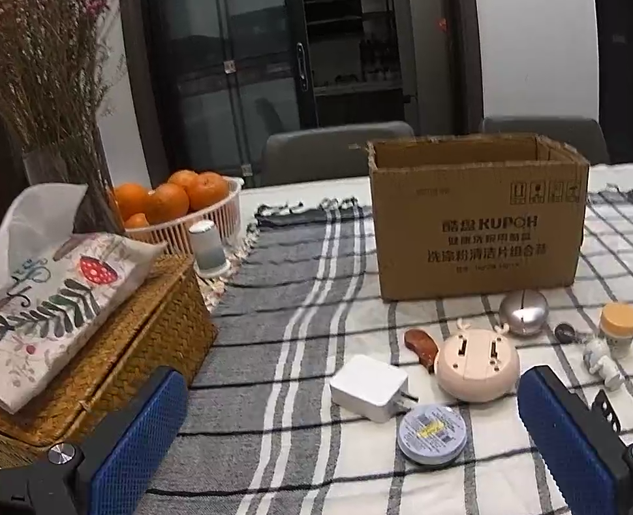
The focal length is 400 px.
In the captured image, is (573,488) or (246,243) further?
(246,243)

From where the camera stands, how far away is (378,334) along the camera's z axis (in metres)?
0.392

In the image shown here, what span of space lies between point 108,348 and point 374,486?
21.8 cm

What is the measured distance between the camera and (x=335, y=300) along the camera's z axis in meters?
0.457

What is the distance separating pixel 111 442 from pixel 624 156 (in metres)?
3.767

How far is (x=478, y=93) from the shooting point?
1.487m

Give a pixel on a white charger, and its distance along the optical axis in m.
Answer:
(369, 387), 0.302 m

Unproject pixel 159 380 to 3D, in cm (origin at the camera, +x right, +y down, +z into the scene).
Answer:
(-4.5, 3.5, 10.5)

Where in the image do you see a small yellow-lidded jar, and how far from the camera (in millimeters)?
[618,329], 275 millimeters

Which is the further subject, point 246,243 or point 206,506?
point 246,243

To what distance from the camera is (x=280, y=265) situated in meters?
0.554

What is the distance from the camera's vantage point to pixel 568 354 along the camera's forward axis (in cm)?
31.0

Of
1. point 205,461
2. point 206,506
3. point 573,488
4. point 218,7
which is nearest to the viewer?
point 573,488

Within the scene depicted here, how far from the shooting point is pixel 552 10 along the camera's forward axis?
125.4cm

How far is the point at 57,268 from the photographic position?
0.281 m

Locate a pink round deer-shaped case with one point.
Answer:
(476, 360)

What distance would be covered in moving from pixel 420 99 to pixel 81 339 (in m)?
1.811

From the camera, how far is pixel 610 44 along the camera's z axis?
239.6cm

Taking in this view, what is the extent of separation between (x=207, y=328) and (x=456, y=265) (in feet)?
0.883

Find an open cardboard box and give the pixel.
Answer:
(478, 219)

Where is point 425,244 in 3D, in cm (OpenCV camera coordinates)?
(11.0, -1.3, 39.5)

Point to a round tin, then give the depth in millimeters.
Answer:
[431, 433], 254 millimeters

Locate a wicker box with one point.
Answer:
(96, 373)
